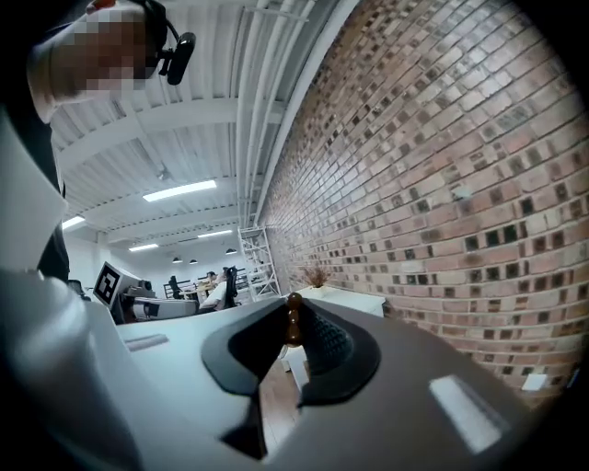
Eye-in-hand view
[request] Which is farther from the spot the photo was taken from, the surface at (249, 193) or the surface at (224, 262)? Answer in a sentence.
[reply] Between the surface at (249, 193) and the surface at (224, 262), the greater distance from the camera belongs to the surface at (224, 262).
[request] distance from the surface at (224, 246) to the surface at (249, 193)? A rough figure will do. Answer in a sentence.
[reply] From the surface at (224, 246) to the surface at (249, 193) it is 2.4m.
[request] is the surface at (355, 221) closer than 0.4m to the camera
Answer yes or no.
[reply] No
[request] which is nearer, the surface at (356, 112) or the surface at (171, 293)
Answer in a sentence.
[reply] Of the surface at (356, 112) and the surface at (171, 293), the shallower in depth is the surface at (356, 112).
[request] Which is closer: the surface at (224, 246), the surface at (288, 255)? Answer in a sentence.
[reply] Checking the surface at (224, 246) against the surface at (288, 255), the one with less depth is the surface at (288, 255).
[request] How far is it from the surface at (288, 255) over to the surface at (171, 293)? A rough figure will do. Answer in a sentence.
[reply] The segment joining the surface at (288, 255) and the surface at (171, 293) has a length of 5.1m.
[request] Find the distance between the surface at (356, 112) and the surface at (224, 262). A rough figure will do. Answer in a sentence.
[reply] From the surface at (356, 112) to the surface at (224, 262) it is 4.9m.
